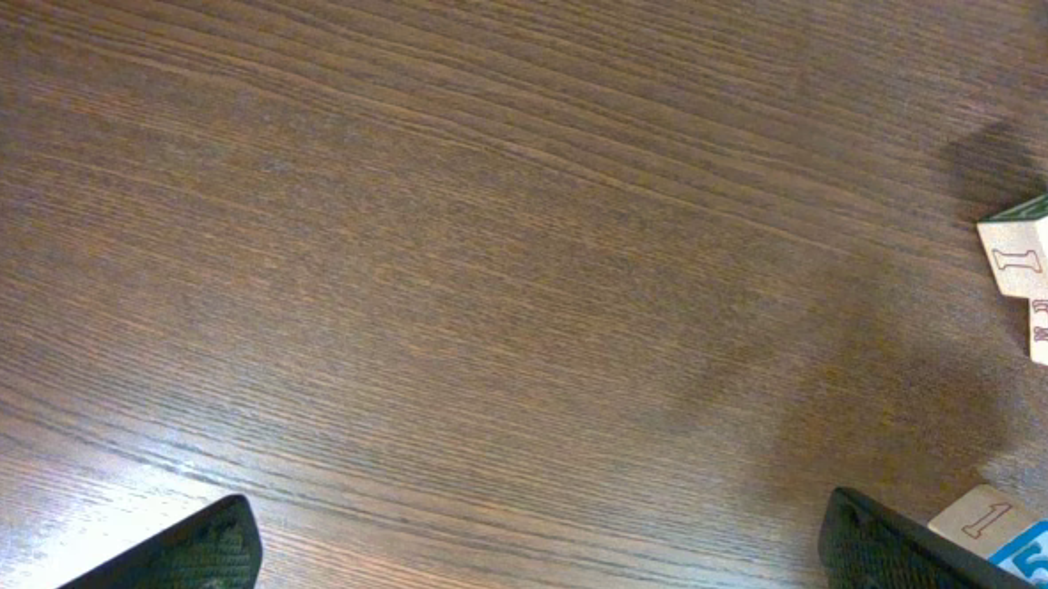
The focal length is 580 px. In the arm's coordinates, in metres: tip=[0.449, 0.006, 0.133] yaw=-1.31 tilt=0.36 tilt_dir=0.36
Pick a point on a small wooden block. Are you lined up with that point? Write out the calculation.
Small wooden block: at (1045, 238)
Going straight down, the gripper lands at: (555, 368)
Gap right in the picture ~ 0.167 m
Gap up in the picture ~ 0.053 m
Picture right, in the arm's axes = (cos(yaw), sin(yaw)) = (cos(-1.31), sin(-1.31)) = (0.258, -0.966)
Picture up, in the arm's axes = (-sin(yaw), cos(yaw)) = (0.966, 0.258)
Move = gap right * picture right + gap up * picture up = 0.167 * (0.258, -0.966) + 0.053 * (0.966, 0.258) = (0.094, -0.148) m
Target = tip + move = (0.449, 0.006) + (0.094, -0.148) = (0.543, -0.142) m
Distance to move = sqrt(0.094**2 + (-0.148)**2) = 0.175 m
Lined up (within 0.02 m)? 0.175 >= 0.02, so no
